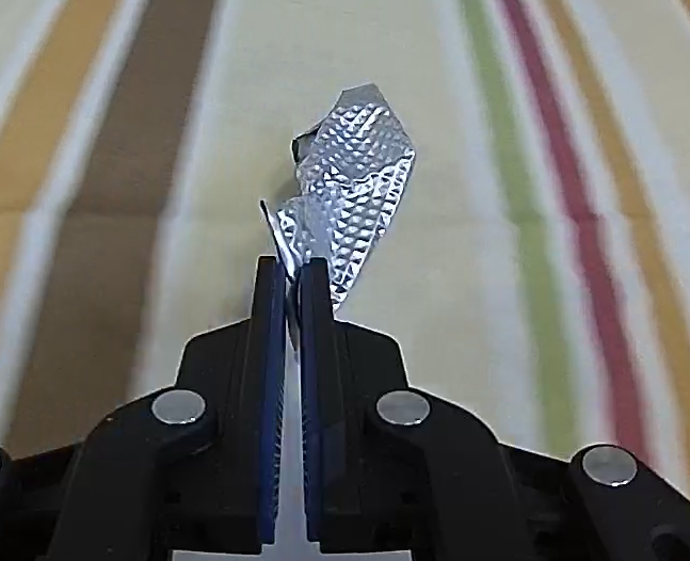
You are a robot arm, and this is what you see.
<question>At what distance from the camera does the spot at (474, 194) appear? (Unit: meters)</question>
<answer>~0.196 meters</answer>
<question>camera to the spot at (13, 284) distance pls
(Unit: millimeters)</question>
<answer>~157 millimeters</answer>
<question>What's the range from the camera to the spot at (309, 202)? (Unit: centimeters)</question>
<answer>~14.5 centimeters</answer>
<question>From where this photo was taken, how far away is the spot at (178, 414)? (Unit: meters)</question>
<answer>~0.082 meters</answer>
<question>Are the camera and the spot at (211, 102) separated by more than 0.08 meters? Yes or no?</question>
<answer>Yes</answer>
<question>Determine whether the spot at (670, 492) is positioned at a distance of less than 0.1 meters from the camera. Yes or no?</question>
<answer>Yes</answer>
